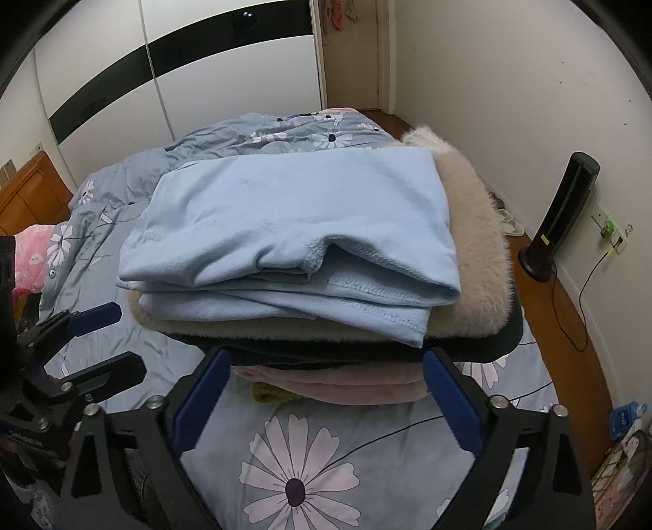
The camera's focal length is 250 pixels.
### When you look at this picture and think about how far things are from the camera, which would you say is nearer, pixel column 410, row 480 or pixel column 150, row 285?
A) pixel column 410, row 480 B) pixel column 150, row 285
B

### When you look at this picture and think about how far things are from the camera, which would you say is nearer, pixel column 352, row 115 or pixel column 431, row 361?
A) pixel column 431, row 361 B) pixel column 352, row 115
A

### When you look at this picture and think about how far things are from the camera, which would you say is nearer, pixel column 466, row 171 or pixel column 199, row 410?
A) pixel column 466, row 171 B) pixel column 199, row 410
B

### Depth estimate for pixel column 130, row 219, please.
A) 102.7 centimetres B) 70.9 centimetres
B

### So how far is pixel column 130, row 219 from pixel column 410, row 480?
A) 108.9 centimetres B) 76.2 centimetres
A

